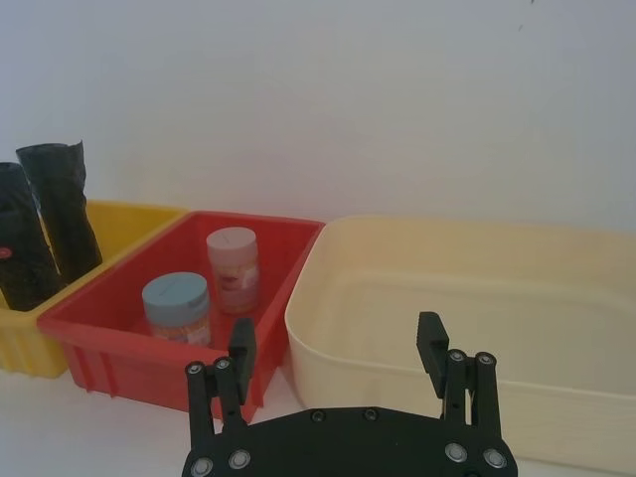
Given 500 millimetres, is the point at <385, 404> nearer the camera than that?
yes
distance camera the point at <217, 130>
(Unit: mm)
~504 millimetres
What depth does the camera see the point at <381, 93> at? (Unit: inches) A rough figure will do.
~17 inches
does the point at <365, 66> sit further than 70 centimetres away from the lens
no
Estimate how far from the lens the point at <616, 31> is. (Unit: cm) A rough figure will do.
~37 centimetres
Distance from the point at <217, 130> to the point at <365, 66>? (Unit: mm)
~205 millimetres
